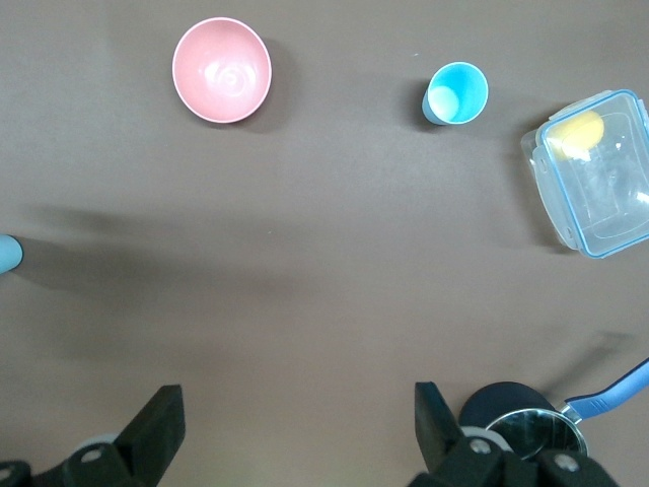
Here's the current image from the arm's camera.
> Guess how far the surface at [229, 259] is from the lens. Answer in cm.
around 62.0 centimeters
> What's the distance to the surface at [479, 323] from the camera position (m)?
around 0.630 meters
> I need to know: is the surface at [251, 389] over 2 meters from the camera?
no
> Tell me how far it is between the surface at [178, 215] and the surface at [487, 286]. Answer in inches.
around 19.6 inches
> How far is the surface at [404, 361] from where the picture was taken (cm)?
around 64.5 centimeters
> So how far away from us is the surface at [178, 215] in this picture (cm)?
around 60.9 centimeters
